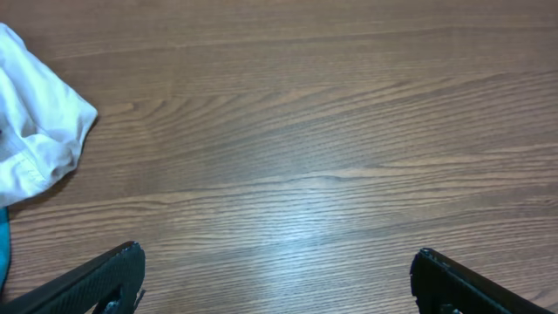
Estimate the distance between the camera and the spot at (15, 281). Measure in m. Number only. 0.262
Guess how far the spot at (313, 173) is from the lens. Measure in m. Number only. 0.332
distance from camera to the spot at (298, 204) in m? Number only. 0.315
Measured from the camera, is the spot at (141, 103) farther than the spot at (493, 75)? No.
